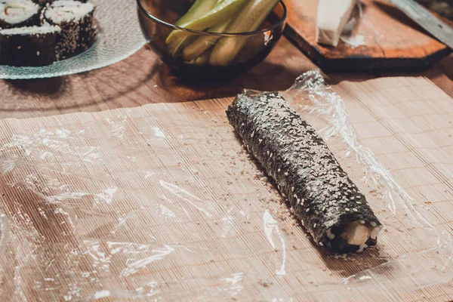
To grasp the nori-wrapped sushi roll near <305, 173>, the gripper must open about 5.0cm.
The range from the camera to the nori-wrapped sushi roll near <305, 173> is 63.9cm.
